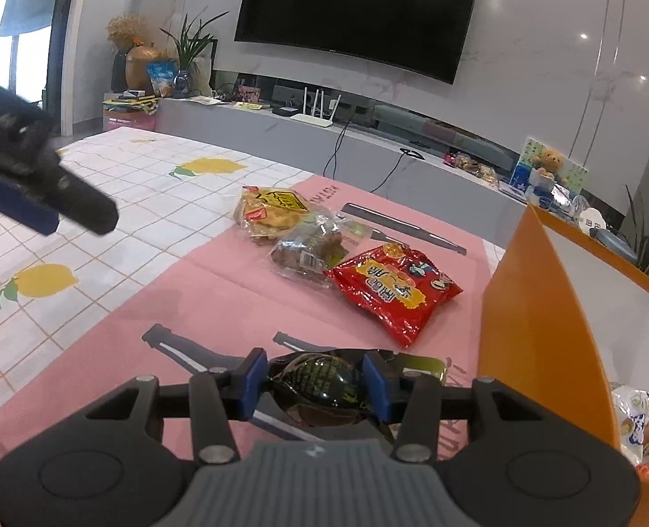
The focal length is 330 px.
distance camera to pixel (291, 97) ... 168 centimeters
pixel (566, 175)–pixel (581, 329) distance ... 169 centimeters
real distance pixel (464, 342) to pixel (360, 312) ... 9 centimeters
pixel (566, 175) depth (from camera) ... 131 centimeters
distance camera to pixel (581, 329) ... 11 centimeters
